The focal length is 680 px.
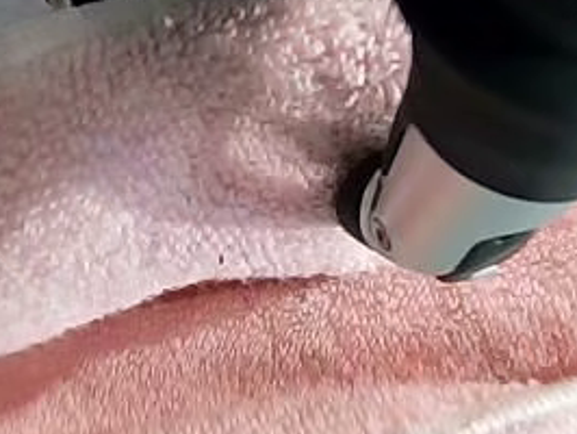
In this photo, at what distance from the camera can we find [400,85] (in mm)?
118

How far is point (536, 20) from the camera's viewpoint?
5.9 cm

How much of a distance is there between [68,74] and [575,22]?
9.2 centimetres

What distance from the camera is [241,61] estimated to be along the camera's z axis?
0.391 ft

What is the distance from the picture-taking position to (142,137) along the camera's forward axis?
0.123m

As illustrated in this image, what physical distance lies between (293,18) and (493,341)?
0.233ft

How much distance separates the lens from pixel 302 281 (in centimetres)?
13.7

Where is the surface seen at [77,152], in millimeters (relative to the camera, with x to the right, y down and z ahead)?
(-39, -12, 126)

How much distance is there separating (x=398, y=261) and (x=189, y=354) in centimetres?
5.6

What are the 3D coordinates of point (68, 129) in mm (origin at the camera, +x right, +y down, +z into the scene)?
(-41, -16, 125)

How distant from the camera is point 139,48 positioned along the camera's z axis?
4.69 inches

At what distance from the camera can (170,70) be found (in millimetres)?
120

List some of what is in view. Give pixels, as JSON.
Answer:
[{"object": "towel", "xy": [22, 235]}]

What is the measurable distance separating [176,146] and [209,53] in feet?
0.059

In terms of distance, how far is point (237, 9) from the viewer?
118 millimetres
